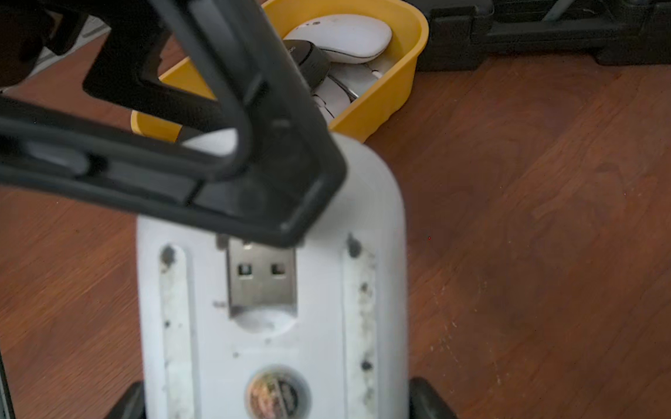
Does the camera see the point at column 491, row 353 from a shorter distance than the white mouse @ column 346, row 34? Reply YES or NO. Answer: YES
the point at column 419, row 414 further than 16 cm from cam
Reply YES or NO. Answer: NO
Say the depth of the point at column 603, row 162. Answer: 32.3 cm
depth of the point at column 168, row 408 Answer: 6.9 cm
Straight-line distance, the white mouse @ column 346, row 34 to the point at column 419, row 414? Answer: 32.6 cm
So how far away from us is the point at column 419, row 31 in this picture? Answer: 33.1 cm
